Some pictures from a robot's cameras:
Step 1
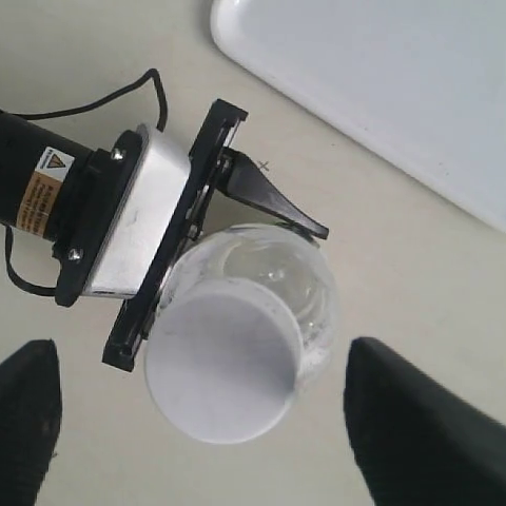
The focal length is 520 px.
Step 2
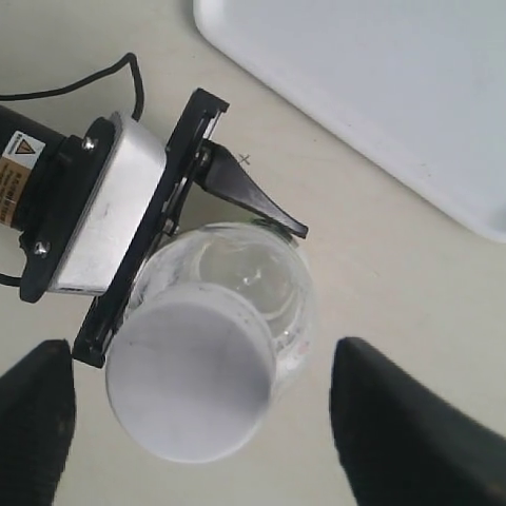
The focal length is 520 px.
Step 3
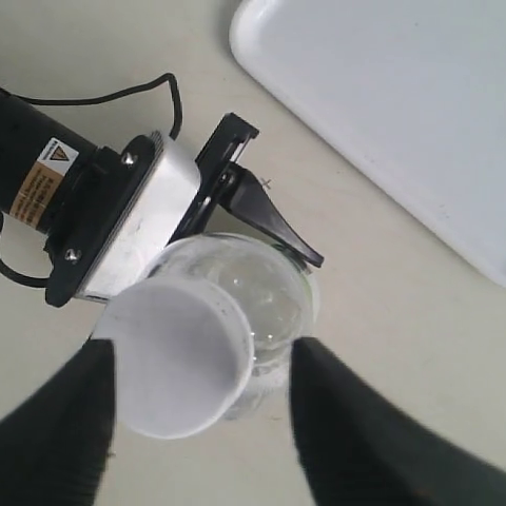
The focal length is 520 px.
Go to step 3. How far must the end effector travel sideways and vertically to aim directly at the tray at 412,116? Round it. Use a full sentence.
The alignment correction needed for the tray at 412,116 in the gripper's frame is 14 centimeters right and 3 centimeters up.
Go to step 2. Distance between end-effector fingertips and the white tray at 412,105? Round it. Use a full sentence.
Measured from the fingertips, the white tray at 412,105 is 26 centimeters away.
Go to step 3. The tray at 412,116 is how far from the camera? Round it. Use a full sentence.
The tray at 412,116 has a depth from the camera of 33 centimeters.
